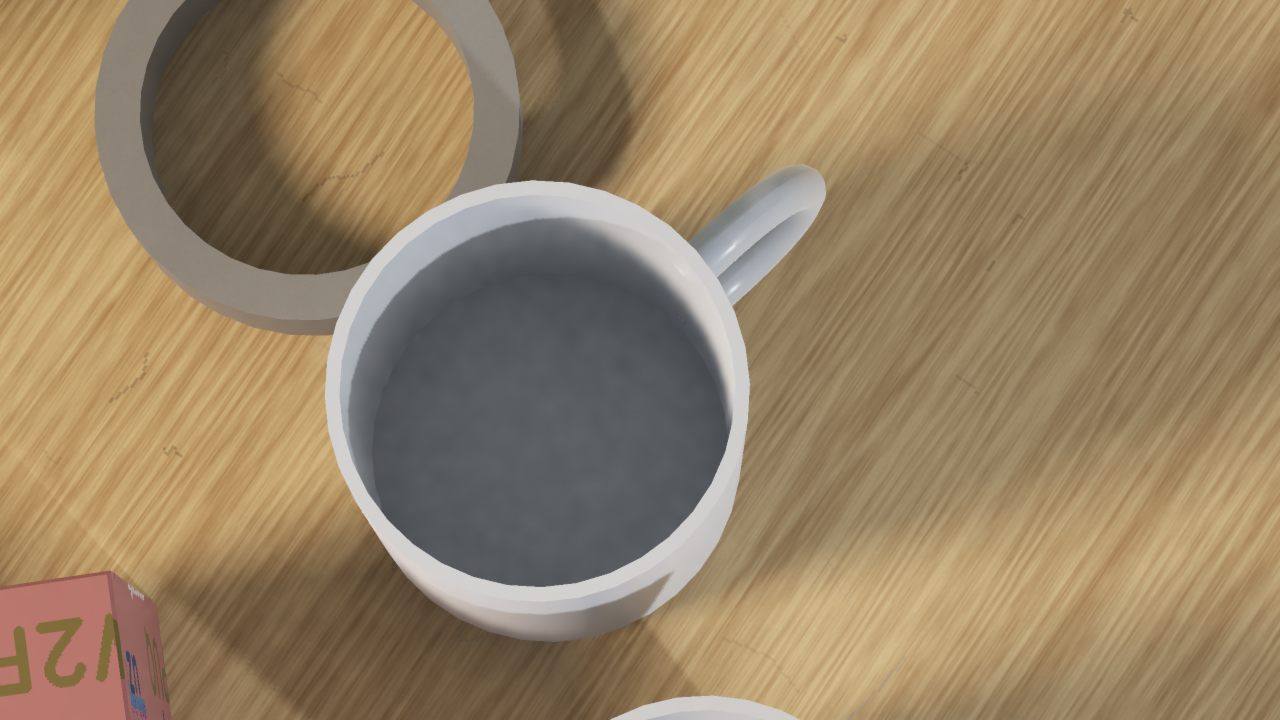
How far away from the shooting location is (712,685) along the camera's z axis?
1006mm

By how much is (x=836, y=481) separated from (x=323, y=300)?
125 millimetres

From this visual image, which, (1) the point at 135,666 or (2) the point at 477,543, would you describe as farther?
(2) the point at 477,543

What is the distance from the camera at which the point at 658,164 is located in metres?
1.023

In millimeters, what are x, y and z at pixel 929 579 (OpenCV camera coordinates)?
(66, 50, 1009)

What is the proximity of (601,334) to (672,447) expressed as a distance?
3.1 centimetres

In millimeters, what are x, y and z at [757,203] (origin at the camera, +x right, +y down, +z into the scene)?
(25, -33, 928)

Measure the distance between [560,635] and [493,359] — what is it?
0.068 metres

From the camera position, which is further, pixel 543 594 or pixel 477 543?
pixel 477 543

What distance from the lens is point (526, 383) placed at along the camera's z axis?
1012 millimetres

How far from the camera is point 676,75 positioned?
1026mm

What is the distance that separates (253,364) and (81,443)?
0.043 m

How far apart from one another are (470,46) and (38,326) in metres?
0.120

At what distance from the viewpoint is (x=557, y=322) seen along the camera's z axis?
3.326 feet

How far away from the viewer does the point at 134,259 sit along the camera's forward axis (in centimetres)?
102.0

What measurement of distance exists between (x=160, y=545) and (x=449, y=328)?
83 mm

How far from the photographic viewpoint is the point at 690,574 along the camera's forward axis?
3.265ft

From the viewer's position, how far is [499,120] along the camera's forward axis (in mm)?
1000

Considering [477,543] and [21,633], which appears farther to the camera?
[477,543]

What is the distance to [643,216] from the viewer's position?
91.3cm

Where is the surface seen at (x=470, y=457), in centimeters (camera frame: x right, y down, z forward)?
(-3.9, 2.2, 100.9)
